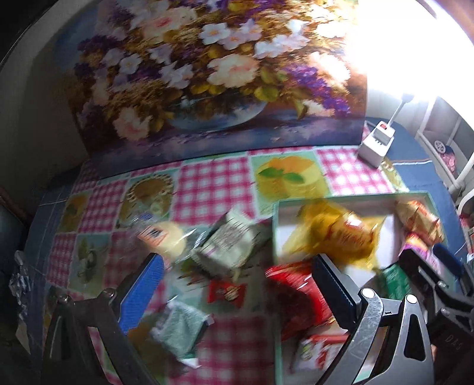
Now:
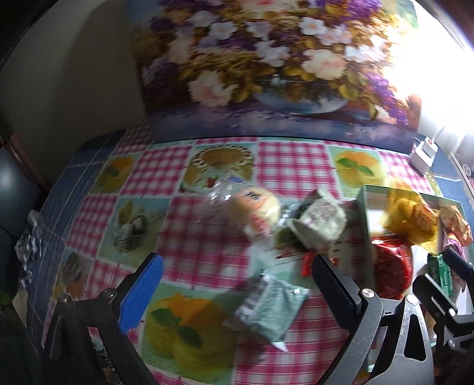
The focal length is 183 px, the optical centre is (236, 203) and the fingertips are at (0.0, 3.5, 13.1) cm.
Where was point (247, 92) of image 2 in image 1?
[162, 120]
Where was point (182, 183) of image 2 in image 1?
[118, 219]
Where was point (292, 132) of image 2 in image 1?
[213, 150]
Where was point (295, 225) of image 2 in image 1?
[198, 255]
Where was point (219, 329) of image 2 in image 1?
[145, 344]
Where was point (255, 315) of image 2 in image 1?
[163, 336]
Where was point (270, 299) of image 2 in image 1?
[172, 323]
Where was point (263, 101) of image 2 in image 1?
[177, 126]
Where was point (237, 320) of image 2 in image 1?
[152, 338]
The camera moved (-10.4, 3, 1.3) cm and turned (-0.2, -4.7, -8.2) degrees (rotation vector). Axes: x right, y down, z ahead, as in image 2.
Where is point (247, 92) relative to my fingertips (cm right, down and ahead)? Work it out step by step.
Match in image 1: (162, 120)
Lens distortion: too large to triangulate
Estimated depth ≈ 27.1 cm
Right of the camera ≈ 1.9 cm
Down from the camera ≈ -19.0 cm
Offset = (right, down, depth) - fingertips = (1.9, -19.0, 27.1) - (0.0, 3.5, 13.1) = (1.9, -22.5, 14.0) cm
Between the fingers? no
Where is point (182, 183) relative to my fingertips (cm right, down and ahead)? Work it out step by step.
Match in image 1: (118, 219)
Lens distortion: too large to triangulate
Estimated depth ≈ 28.1 cm
Right of the camera ≈ -8.6 cm
Down from the camera ≈ -3.1 cm
Offset = (right, down, depth) - fingertips = (-8.6, -3.1, 28.1) - (0.0, 3.5, 13.1) = (-8.6, -6.6, 15.0) cm
Between the fingers? no
